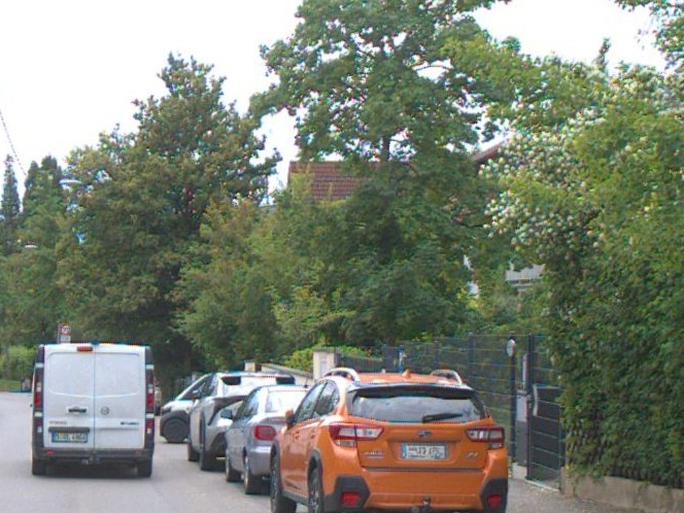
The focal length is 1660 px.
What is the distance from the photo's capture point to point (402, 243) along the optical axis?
42001mm

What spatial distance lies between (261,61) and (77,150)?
119 ft

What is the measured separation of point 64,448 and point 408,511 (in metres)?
9.11

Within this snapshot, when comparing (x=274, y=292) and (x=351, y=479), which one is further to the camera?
(x=274, y=292)

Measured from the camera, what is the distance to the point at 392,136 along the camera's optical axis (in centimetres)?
4012

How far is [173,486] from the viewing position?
22836mm

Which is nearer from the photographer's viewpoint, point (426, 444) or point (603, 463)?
point (426, 444)

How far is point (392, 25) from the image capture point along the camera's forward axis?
41140mm

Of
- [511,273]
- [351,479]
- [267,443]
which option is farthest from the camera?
[511,273]

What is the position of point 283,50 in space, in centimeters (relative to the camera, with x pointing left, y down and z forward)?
(149, -495, 4258)

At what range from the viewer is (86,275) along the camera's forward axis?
75004mm

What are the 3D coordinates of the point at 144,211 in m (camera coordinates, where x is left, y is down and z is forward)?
(8.61, -1.88, 72.72)

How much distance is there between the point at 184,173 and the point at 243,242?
1303cm

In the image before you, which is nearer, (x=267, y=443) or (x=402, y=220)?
(x=267, y=443)

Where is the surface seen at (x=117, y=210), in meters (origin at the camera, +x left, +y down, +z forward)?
(9.79, -1.97, 72.60)

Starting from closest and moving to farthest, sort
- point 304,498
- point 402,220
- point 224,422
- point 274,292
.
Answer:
point 304,498
point 224,422
point 402,220
point 274,292

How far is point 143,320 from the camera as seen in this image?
75644 millimetres

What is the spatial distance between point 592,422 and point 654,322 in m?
3.23

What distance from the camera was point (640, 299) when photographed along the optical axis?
679 inches

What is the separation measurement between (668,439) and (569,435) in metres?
3.98

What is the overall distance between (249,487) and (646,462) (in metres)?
5.98

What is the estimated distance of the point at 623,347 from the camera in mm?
18040

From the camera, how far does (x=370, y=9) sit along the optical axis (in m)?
41.1
